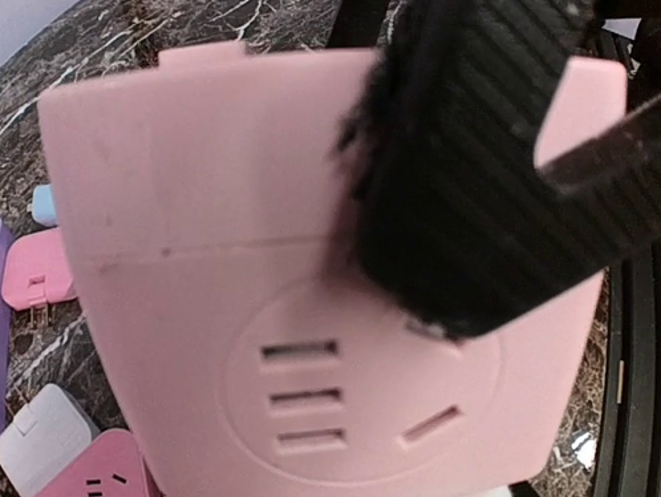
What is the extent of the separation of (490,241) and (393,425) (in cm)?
2.6

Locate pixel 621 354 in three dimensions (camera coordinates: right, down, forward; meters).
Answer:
(0.188, 0.068, 0.247)

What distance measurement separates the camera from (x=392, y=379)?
0.150ft

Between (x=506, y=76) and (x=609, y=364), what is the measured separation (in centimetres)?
28.4

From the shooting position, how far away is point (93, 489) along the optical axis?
0.182 m

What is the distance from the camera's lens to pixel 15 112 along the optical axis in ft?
1.306

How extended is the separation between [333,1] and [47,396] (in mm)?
490

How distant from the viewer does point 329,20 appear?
18.07 inches

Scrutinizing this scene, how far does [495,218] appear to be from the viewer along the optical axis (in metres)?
0.033

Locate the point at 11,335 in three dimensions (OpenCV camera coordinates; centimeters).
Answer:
(-22.3, 6.0, 26.1)

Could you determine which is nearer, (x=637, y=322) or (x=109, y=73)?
(x=637, y=322)

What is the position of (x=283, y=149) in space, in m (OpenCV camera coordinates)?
(-0.004, -0.008, 0.035)

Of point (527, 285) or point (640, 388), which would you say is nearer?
point (527, 285)

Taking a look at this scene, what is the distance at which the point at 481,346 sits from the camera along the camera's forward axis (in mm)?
46

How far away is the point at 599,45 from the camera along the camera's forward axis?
44.7cm

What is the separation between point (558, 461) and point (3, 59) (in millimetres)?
746

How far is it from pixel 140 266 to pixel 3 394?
0.293m

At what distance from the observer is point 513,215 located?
1.31 inches

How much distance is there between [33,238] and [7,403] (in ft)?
0.389

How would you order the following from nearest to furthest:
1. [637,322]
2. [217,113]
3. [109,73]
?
[217,113] → [637,322] → [109,73]

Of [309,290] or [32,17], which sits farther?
[32,17]

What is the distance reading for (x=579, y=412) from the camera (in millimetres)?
230

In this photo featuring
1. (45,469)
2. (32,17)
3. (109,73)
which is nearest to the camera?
(45,469)
